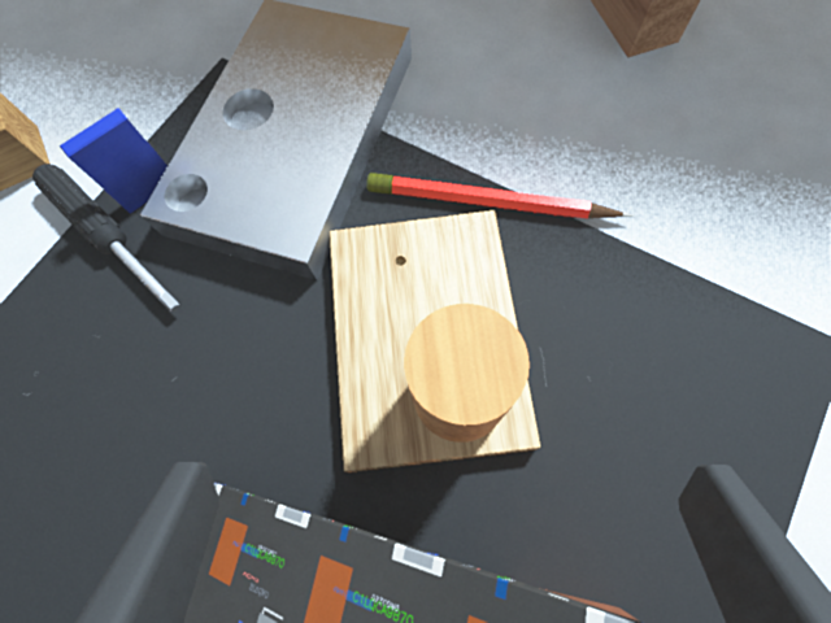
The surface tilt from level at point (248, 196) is 0°.
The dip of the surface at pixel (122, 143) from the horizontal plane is 90°.
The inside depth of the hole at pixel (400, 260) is 0.5cm.
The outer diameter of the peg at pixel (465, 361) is 4.4cm.
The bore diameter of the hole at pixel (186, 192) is 2.4cm.
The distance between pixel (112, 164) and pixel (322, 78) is 12.3cm.
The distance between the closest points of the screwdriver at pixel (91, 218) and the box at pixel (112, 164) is 0.9cm.
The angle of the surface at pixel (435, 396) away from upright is 90°.
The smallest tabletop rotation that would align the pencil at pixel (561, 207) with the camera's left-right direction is 10°.
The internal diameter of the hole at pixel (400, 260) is 0.6cm.
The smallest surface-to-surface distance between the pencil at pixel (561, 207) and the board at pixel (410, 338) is 0.7cm.
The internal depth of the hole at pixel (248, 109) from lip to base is 1.1cm.
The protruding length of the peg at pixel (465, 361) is 6.3cm.
